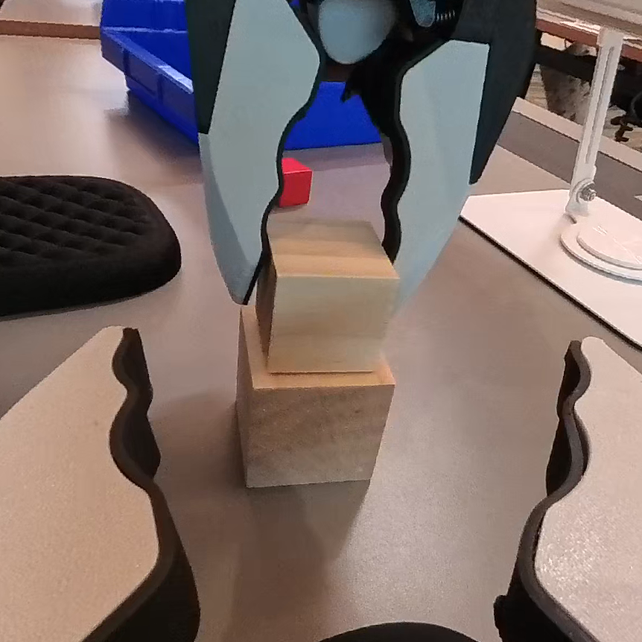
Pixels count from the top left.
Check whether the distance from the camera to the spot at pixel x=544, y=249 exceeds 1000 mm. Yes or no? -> No
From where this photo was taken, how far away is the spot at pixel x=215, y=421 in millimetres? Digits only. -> 253
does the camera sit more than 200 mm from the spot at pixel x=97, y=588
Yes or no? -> No
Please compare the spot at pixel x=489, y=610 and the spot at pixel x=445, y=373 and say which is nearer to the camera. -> spot at pixel x=489, y=610
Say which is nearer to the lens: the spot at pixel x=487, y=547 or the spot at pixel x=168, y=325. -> spot at pixel x=487, y=547
